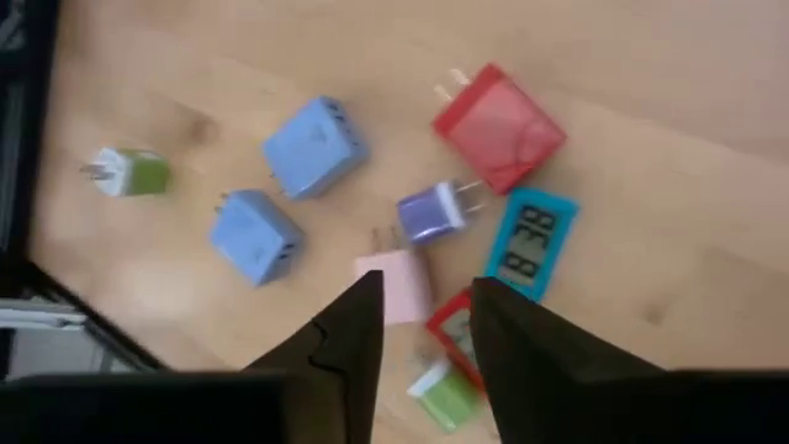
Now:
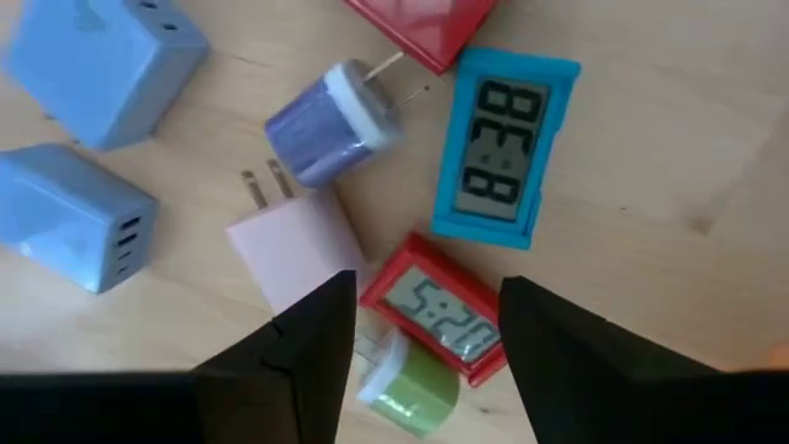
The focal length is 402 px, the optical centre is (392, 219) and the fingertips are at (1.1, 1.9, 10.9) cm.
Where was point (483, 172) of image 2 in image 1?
[517, 255]
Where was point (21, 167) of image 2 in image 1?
[243, 199]
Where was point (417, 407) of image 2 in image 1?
[446, 407]
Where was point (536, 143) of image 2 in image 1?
[551, 244]
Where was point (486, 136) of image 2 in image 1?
[522, 234]
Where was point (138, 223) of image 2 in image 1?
[292, 248]
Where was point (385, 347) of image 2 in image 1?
[434, 361]
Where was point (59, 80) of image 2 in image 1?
[289, 159]
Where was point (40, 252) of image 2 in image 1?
[231, 251]
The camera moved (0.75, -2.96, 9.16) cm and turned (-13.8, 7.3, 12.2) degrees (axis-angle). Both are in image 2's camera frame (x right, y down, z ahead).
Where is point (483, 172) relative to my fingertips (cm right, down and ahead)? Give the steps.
In image 1: (517, 255)
Lens distortion: small
Without the rotation = (517, 255) rotated by (13.8, -7.3, -12.2) degrees = (459, 137)
Shift in y = 137 - 172 = -35 px
Pixels from centre = 137 - 219 = -82 px
Depth = (focal length · move down - pixels from centre · move ahead) / shift = (402 · (-2.96) - (-82) · 9.16) / (-35) = (-1189.92 - (-751.12)) / (-35) = -438.8 / (-35) = 12.5 cm
Right of the camera = (x - centre x) · depth / focal length = (483 - 392) · 12.5 / 402 = 2.8 cm
Down from the camera = (y - centre y) · depth / focal length = (172 - 219) · 12.5 / 402 = -1.5 cm
From the fingertips = (right, down, depth) - fingertips = (2.8, -1.5, 12.5) - (1.1, 1.9, 10.9) = (1.7, -3.4, 1.6) cm
Between the fingers? no
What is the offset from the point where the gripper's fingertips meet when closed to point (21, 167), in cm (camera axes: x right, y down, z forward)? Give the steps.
In image 1: (243, 199)
Lens distortion: small
Without the rotation = (243, 199) rotated by (13.8, -7.3, -12.2) degrees = (164, 137)
Shift in x = 164 - 21 = 143 px
Pixels from centre = 164 - 392 = -228 px
Depth = (focal length · move right - pixels from centre · move ahead) / shift = (402 · 0.75 - (-228) · 9.16) / 143 = (301.5 - (-2088.48)) / 143 = 2389.98 / 143 = 16.7 cm
Right of the camera ≈ -15.6 cm
Down from the camera ≈ -2.2 cm
From the fingertips = (right, down, depth) - fingertips = (-15.6, -2.2, 16.7) - (1.1, 1.9, 10.9) = (-16.7, -4.1, 5.8) cm
Between the fingers? no
